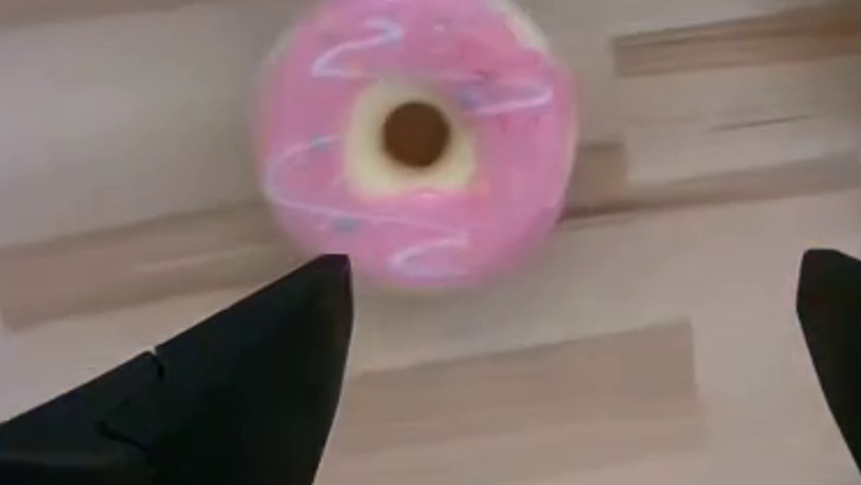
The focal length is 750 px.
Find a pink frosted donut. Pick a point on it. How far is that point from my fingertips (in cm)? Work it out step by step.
Where the fingertips would meet: pixel (597, 294), depth ~ 10.9 cm
Pink frosted donut: pixel (416, 160), depth ~ 19.7 cm
Ahead = object depth - fingertip depth = 19.7 - 10.9 = 8.8 cm
Right of the fingertips ~ -3.9 cm
Down from the fingertips ~ -2.0 cm
Distance = sqrt(ahead**2 + right**2 + down**2) = sqrt(8.8**2 + (-3.9)**2 + (-2.0)**2) = 9.8 cm
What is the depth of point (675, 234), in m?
0.234
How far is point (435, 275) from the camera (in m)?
0.205
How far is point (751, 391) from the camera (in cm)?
24.7
